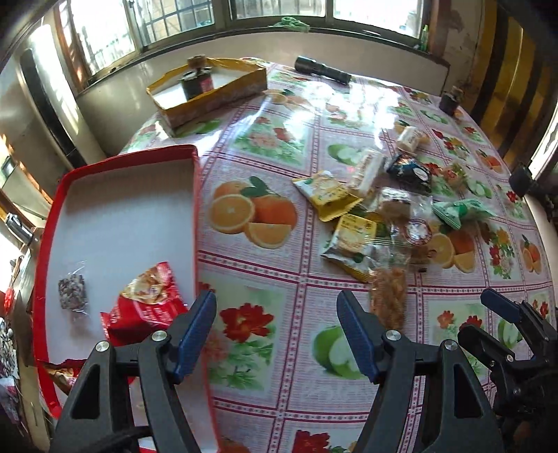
Of the two, point x=261, y=110 and point x=338, y=261, the farther is point x=261, y=110.
A string stretched from point x=102, y=193 to point x=297, y=354 would measure 9.8 inches.
The range from the camera to point x=269, y=163 is 9.0 inches.
From the viewpoint of this photo, point x=452, y=253 is 7.1 inches away.
